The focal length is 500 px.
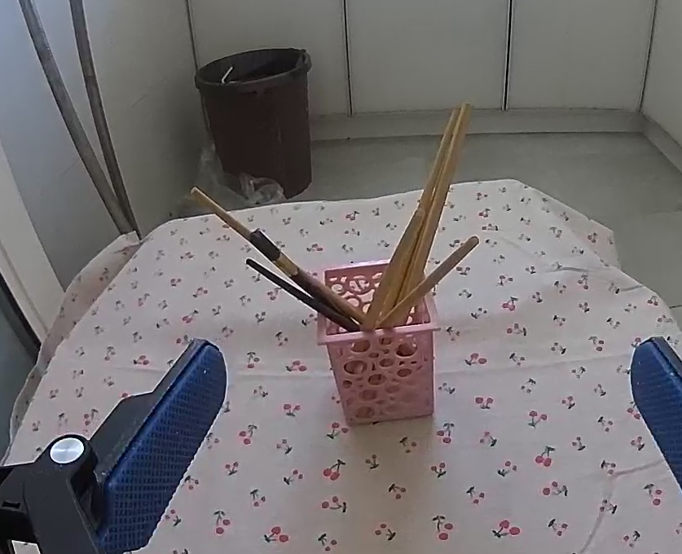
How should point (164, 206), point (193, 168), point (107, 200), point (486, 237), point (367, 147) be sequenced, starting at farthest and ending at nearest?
point (367, 147) → point (193, 168) → point (164, 206) → point (107, 200) → point (486, 237)

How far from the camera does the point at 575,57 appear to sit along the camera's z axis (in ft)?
3.56

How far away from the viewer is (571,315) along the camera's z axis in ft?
1.39

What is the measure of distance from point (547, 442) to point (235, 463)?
9.07 inches

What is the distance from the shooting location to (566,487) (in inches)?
11.97

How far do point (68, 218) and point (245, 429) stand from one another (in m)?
0.52

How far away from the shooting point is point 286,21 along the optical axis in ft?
3.58

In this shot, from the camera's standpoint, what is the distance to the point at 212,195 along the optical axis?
1062 mm

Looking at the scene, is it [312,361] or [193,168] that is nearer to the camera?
[312,361]

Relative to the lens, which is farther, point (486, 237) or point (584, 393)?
point (486, 237)

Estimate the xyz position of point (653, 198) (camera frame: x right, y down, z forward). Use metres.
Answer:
(0.712, -0.166, 0.981)

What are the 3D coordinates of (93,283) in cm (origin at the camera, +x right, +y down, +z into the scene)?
(-31.0, 1.8, 57.4)

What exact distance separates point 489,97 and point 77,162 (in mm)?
980

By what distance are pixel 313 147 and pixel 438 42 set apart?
428 millimetres

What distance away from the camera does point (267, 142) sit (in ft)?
3.33

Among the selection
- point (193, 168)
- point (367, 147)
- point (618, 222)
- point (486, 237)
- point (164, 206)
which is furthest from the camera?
point (367, 147)

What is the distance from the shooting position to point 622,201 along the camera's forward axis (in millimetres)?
991

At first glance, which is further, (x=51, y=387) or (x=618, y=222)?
(x=618, y=222)

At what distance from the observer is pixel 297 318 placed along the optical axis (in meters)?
0.46

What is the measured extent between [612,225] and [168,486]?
103.8 cm

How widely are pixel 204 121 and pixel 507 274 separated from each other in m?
1.00

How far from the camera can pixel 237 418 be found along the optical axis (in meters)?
0.39

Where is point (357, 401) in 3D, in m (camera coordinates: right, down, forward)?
(0.010, 0.089, 0.355)
